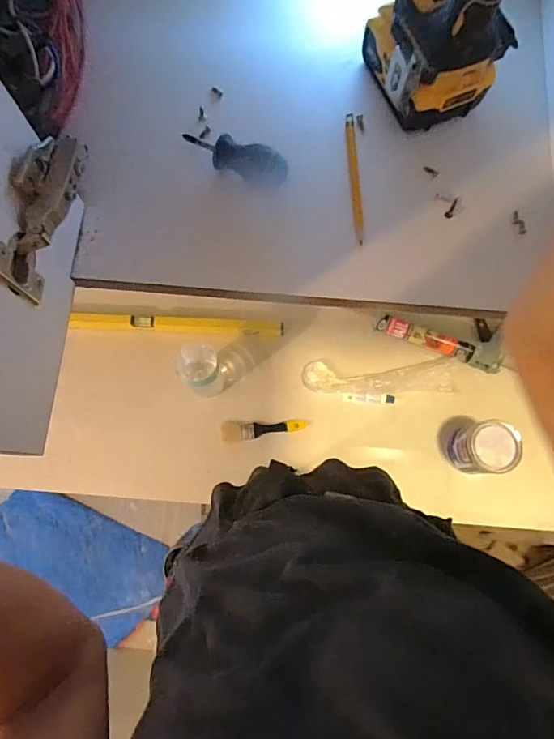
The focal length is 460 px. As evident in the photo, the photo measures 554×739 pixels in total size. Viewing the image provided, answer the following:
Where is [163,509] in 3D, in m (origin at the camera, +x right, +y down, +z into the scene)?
(-0.430, 0.528, 1.743)

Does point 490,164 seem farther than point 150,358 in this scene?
No

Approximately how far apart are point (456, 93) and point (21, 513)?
1.897m

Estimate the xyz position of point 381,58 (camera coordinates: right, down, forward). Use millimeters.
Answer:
(97, -287, 426)

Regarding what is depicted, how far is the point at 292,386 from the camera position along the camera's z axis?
1004 millimetres

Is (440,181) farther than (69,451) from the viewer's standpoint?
No

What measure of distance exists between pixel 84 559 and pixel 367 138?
69.49 inches

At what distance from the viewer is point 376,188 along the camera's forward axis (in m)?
0.436

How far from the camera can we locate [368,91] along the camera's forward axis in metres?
0.446

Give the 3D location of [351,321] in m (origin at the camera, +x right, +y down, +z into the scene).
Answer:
(0.166, -0.107, 1.022)

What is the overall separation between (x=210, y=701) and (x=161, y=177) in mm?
400

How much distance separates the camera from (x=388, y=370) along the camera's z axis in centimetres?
97.9

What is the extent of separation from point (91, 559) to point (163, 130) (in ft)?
5.531

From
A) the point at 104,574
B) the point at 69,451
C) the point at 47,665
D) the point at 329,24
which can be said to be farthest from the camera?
the point at 104,574

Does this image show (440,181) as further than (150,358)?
No

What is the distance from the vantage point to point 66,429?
974 mm

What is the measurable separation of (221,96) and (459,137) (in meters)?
0.232

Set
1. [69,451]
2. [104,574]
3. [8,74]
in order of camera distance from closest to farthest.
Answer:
[8,74] < [69,451] < [104,574]

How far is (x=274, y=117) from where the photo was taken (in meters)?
0.444

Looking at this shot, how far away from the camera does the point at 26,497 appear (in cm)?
173.6

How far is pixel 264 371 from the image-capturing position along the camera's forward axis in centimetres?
100.9

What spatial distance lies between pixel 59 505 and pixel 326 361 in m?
1.280

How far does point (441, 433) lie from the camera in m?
0.972
